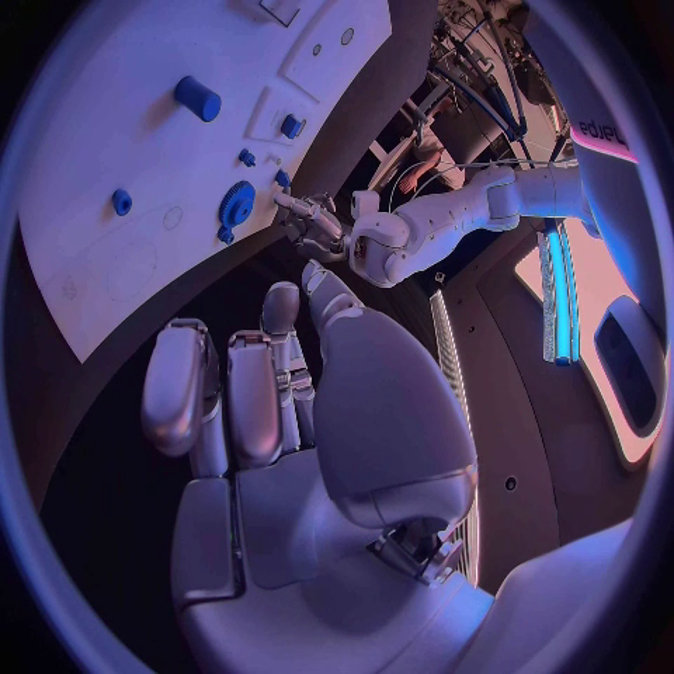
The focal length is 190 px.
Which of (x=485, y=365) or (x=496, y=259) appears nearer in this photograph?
(x=485, y=365)

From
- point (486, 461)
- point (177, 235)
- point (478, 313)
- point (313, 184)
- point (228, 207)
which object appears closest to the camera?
point (177, 235)

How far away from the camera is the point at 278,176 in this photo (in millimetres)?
271

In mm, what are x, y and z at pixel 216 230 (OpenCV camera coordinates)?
(-172, -128, 238)

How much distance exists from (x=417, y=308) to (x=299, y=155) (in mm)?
2382

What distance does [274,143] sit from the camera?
0.672 feet

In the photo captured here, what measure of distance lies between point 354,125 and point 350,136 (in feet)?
0.11

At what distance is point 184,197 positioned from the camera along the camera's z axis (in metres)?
0.14

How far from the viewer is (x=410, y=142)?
1173 mm

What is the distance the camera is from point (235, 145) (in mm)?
153

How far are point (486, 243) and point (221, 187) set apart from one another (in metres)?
3.34

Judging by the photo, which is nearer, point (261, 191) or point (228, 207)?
point (228, 207)

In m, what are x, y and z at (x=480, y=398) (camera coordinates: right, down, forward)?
(1.346, 0.439, 1.366)

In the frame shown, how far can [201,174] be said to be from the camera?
143 mm

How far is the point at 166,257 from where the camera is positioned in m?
0.17

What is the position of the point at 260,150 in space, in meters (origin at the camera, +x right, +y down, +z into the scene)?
(-0.094, -0.197, 0.194)

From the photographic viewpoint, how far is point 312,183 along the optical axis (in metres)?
0.44

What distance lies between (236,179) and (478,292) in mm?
2704

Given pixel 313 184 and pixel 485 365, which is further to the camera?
pixel 485 365

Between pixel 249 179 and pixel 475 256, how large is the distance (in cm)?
324.8

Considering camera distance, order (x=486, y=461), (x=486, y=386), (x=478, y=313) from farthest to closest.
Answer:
(x=478, y=313)
(x=486, y=386)
(x=486, y=461)

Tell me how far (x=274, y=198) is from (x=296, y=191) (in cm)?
11.0

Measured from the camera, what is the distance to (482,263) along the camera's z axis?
7.023ft
